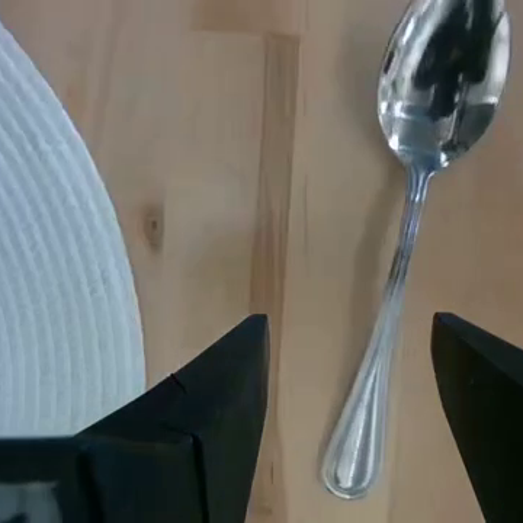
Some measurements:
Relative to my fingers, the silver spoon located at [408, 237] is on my right.
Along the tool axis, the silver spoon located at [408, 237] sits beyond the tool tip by 2 inches.
